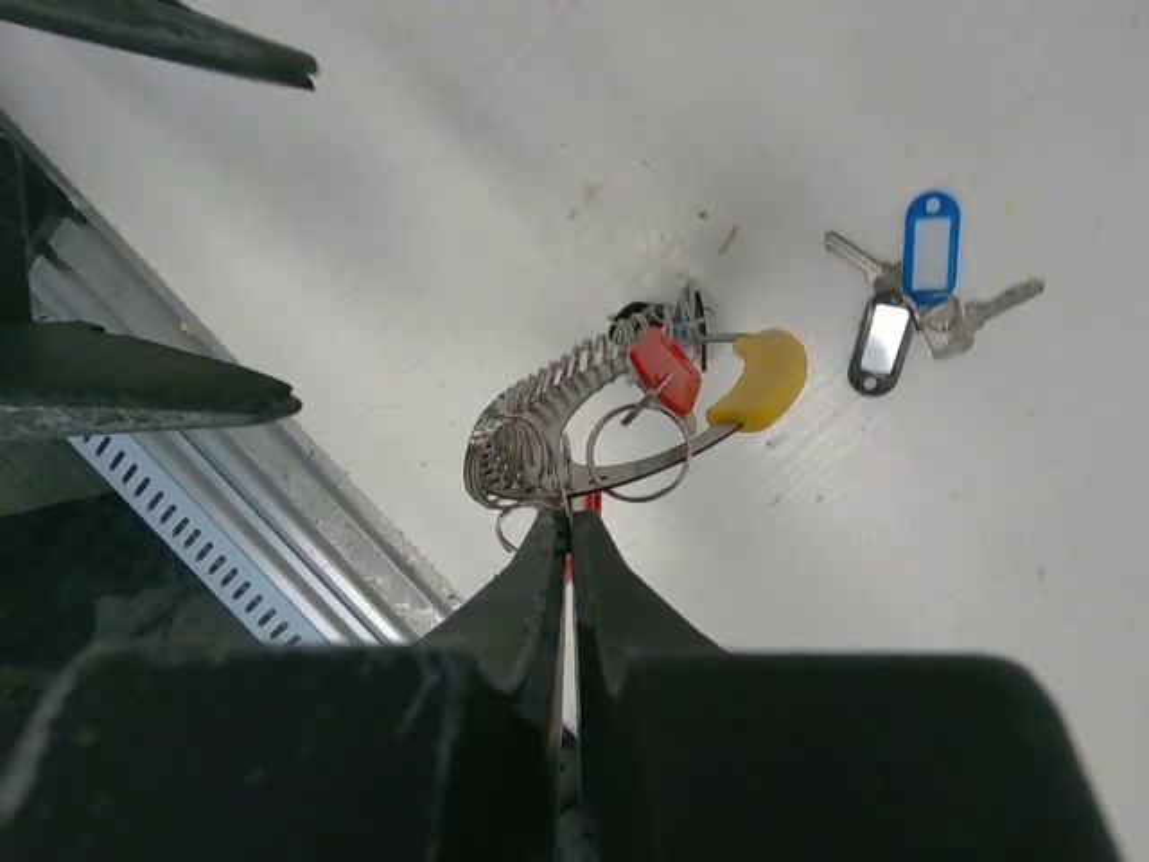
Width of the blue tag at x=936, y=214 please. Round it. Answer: About 2 cm.
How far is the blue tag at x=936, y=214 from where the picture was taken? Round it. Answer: About 30 cm.
